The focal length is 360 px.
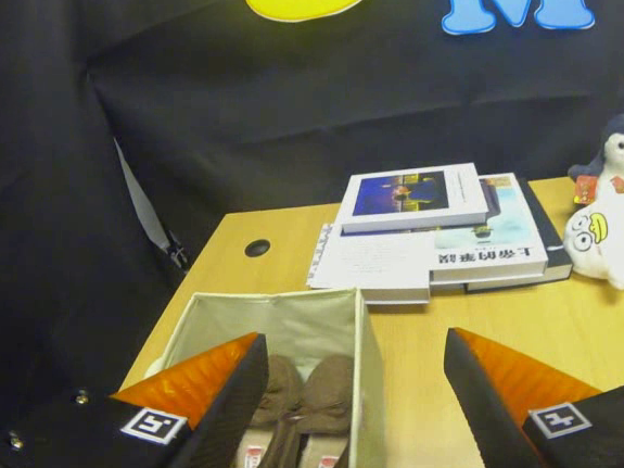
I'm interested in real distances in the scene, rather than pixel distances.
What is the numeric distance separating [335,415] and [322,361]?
78 mm

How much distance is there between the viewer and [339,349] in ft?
1.26

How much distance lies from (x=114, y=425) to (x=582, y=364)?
1.534 feet

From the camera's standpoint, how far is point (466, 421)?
0.33 meters

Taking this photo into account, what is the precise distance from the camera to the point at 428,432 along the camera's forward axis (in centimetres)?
33.5

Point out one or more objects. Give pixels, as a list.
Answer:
- pale fabric storage box [364,359]

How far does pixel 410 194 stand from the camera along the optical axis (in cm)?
56.8

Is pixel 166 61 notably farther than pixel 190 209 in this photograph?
No

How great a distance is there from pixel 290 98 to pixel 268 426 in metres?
0.72

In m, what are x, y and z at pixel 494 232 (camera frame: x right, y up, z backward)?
(0.263, -0.003, -0.469)

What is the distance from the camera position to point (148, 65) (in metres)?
0.75

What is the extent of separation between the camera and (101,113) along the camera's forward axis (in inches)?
32.99

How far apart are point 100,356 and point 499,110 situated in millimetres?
1165

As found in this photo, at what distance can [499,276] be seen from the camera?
1.424 feet

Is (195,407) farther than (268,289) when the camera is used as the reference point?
No

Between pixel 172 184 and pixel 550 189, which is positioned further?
pixel 172 184

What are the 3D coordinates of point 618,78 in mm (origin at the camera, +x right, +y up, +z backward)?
(673, 383, -496)

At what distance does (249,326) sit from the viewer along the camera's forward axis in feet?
1.28
